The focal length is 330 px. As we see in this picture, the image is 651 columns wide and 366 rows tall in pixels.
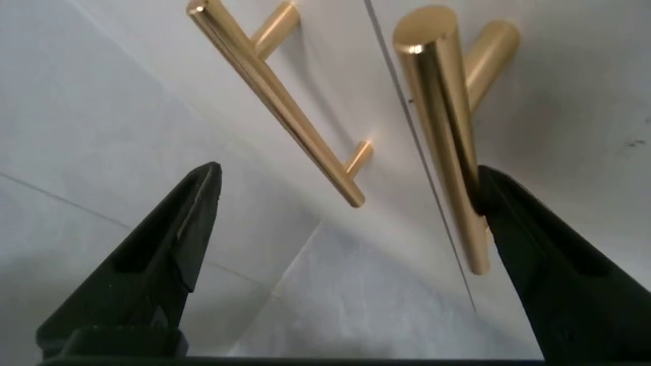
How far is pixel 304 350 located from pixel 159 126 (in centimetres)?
60.9

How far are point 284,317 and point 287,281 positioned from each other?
9.1 cm

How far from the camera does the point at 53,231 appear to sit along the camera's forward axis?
488mm

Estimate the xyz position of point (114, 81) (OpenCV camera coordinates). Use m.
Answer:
(-0.292, -0.140, 0.460)

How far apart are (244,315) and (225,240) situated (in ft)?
0.86

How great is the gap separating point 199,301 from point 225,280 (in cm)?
6.8

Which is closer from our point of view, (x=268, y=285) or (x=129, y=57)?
(x=129, y=57)

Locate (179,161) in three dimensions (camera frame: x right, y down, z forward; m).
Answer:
(-0.248, -0.036, 0.571)

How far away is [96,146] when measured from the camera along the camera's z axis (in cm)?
48.0

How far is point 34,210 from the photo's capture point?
462mm

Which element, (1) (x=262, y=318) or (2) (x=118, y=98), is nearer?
(2) (x=118, y=98)

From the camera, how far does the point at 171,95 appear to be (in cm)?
51.6

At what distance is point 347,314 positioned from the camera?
0.77 m

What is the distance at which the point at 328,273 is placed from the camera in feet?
2.73

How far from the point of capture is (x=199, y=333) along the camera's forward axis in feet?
2.51

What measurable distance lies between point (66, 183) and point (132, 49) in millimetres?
216

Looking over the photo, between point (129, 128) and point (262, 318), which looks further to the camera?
point (262, 318)

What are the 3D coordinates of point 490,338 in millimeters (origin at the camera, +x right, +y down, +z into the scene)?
(315, 295, 623)

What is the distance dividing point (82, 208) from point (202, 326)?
0.41 meters

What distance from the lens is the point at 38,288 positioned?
1.639 feet

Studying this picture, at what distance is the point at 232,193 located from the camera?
0.67m
